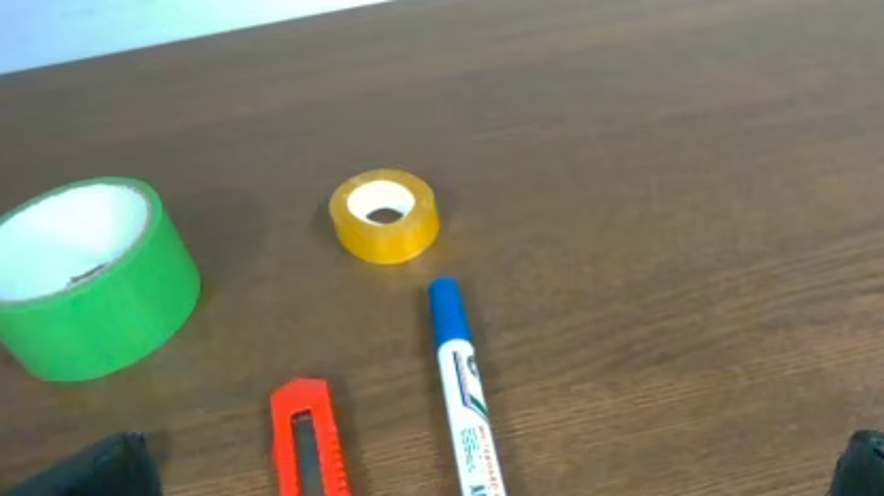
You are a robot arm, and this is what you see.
what's the side-to-side gap from the fingers to the green tape roll seen at (x=64, y=307)
[inches]
Answer: 7.1 inches to the left
If the gripper were to line up with the yellow tape roll seen at (x=382, y=207), would it shift left or right?
Answer: left
What is the projected distance from the fingertips to the yellow tape roll seen at (x=382, y=207) along the approach direction (inches)?
Answer: 10.5 inches
Still short of the green tape roll seen at (x=64, y=307) after the jaws advance 4 inches straight ahead? Answer yes or no.
Answer: yes
